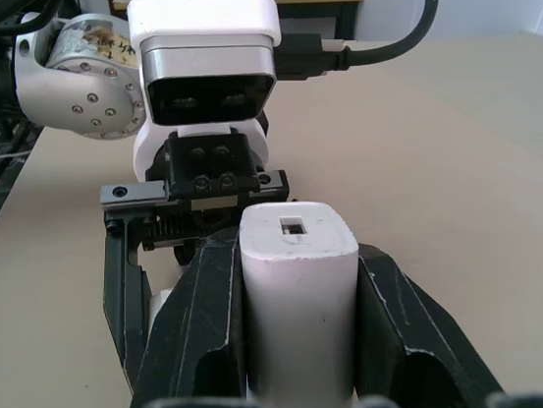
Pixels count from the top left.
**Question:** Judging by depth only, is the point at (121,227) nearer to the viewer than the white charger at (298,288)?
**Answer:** nope

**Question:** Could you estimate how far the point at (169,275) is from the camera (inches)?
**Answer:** 8.0 in

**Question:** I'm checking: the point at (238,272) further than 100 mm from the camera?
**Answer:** nope

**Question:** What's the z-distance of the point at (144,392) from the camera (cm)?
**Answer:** 5.4 cm

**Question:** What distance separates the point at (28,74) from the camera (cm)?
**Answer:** 20.2 cm

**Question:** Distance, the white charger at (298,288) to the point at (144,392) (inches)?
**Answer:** 1.2 in

